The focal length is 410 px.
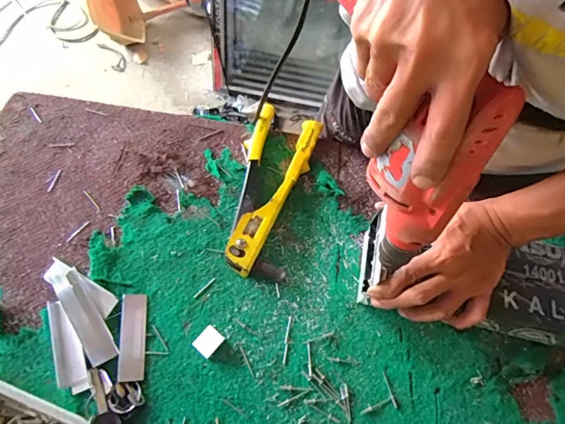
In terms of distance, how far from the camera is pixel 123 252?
511 millimetres

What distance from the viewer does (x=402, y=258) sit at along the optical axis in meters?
0.389

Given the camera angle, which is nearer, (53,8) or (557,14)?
(557,14)

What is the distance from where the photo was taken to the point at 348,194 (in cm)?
56.5

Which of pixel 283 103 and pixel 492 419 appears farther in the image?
pixel 283 103

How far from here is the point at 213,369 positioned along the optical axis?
461mm

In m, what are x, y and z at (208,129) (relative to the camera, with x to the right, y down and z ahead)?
(-0.107, -0.120, 0.600)

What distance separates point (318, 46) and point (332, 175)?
4.870 ft

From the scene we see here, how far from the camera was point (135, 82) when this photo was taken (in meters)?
1.452

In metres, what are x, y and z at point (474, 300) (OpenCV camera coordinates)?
(0.201, 0.092, 0.431)

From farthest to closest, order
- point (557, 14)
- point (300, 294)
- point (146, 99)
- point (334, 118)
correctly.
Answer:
1. point (146, 99)
2. point (334, 118)
3. point (300, 294)
4. point (557, 14)

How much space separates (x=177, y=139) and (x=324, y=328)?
33.0 centimetres

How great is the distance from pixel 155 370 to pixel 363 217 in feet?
1.036

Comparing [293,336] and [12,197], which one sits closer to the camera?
[293,336]

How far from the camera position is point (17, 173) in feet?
1.828

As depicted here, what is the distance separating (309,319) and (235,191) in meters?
0.192

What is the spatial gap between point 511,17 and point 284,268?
1.204ft

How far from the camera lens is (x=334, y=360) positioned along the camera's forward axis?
471mm

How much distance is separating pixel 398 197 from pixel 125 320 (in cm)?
33.8

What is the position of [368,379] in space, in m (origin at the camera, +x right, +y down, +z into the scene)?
(0.097, 0.189, 0.465)

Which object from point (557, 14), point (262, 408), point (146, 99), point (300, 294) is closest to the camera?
point (557, 14)

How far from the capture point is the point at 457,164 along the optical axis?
26.3 centimetres

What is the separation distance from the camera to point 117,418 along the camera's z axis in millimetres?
428
